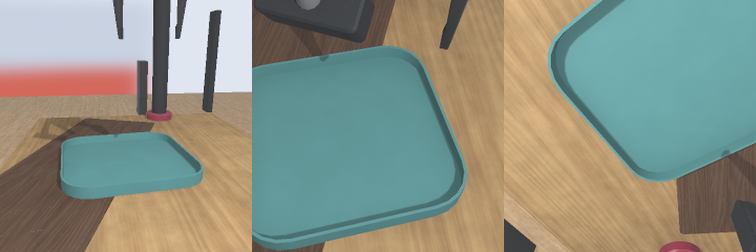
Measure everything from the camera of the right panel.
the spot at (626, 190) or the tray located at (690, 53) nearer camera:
the tray located at (690, 53)
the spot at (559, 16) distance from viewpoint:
12.1 in
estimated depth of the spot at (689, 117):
14.2 in
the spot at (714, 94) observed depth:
13.4 in
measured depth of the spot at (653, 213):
18.5 in
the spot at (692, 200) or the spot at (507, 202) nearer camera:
the spot at (692, 200)
